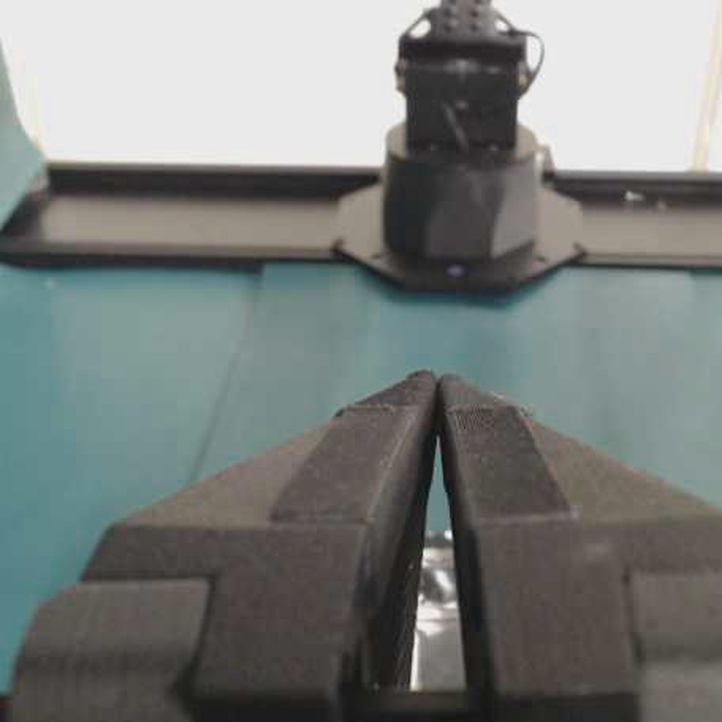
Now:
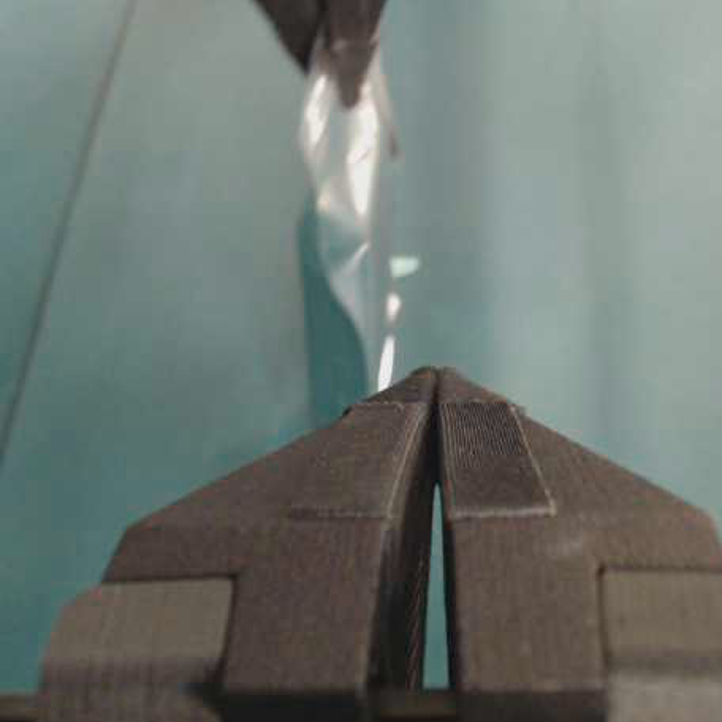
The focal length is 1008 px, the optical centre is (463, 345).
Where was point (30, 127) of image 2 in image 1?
[129, 398]
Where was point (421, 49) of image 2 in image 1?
[438, 337]
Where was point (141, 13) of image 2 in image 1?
[218, 321]
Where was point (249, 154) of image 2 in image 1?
[301, 412]
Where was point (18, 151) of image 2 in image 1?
[118, 413]
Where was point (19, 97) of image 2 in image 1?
[121, 378]
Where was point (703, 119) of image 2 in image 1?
[667, 377]
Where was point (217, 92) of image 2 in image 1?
[276, 371]
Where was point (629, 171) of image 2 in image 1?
[608, 414]
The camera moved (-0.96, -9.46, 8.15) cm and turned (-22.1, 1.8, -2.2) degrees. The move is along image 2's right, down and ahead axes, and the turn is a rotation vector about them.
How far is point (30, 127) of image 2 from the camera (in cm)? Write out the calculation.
Same point in image 1: (129, 398)
Lens distortion: small
Without the rotation = (129, 398) rotated by (22.1, -1.8, 2.2) degrees = (78, -21)
Shift in y = -21 - 127 = -148 px
Pixels from centre = -21 - 345 = -366 px
Depth = (focal length * move down - pixels from centre * move ahead) / shift = (1008 * (-9.46) - (-366) * 8.15) / (-148) = (-9535.68 - (-2982.9)) / (-148) = -6552.78 / (-148) = 44.3 cm
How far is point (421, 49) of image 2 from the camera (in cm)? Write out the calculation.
Same point in image 1: (438, 337)
Lens distortion: small
Without the rotation = (438, 337) rotated by (22.1, -1.8, 2.2) degrees = (411, -76)
Shift in y = -76 - 49 = -125 px
Pixels from centre = -76 - 345 = -421 px
Depth = (focal length * move down - pixels from centre * move ahead) / shift = (1008 * (-9.46) - (-421) * 8.15) / (-125) = (-9535.68 - (-3431.15)) / (-125) = -6104.53 / (-125) = 48.8 cm
